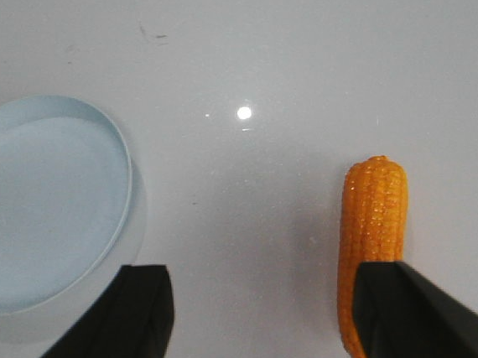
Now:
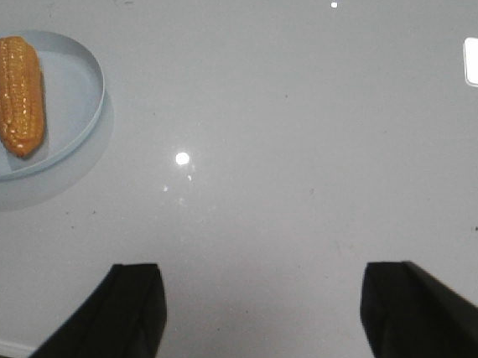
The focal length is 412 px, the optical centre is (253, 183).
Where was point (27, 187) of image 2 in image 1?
[51, 310]
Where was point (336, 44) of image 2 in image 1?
[435, 82]
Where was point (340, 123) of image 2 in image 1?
[442, 212]
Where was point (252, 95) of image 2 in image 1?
[318, 169]
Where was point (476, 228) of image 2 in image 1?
out of view
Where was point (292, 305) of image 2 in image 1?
out of view
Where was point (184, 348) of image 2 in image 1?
out of view
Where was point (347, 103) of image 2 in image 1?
[453, 179]
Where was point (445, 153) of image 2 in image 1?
out of view
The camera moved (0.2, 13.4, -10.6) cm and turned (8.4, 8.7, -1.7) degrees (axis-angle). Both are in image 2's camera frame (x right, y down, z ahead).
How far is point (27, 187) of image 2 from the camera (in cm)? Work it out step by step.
Same point in image 1: (51, 310)
Lens distortion: small
With the camera's turn undone = (51, 310) rotated by (-8.4, -8.7, 1.7) degrees = (-55, 388)
Shift in y = 388 - 187 = 201 px
Pixels from centre = 388 - 183 = 205 px
Depth = (focal length × move down - pixels from centre × move ahead) / shift = (412 × 13.4 - 205 × (-10.6)) / 201 = (5520.8 - (-2173)) / 201 = 7693.8 / 201 = 38.3 cm
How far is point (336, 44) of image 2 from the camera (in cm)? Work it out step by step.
Same point in image 1: (435, 82)
Lens distortion: small
With the camera's turn undone = (435, 82) rotated by (-8.4, -8.7, 1.7) degrees = (363, 152)
Shift in y = 152 - 44 = 108 px
Pixels from centre = 152 - 183 = -31 px
Depth = (focal length × move down - pixels from centre × move ahead) / shift = (412 × 13.4 - (-31) × (-10.6)) / 108 = (5520.8 - 328.6) / 108 = 5192.2 / 108 = 48.1 cm
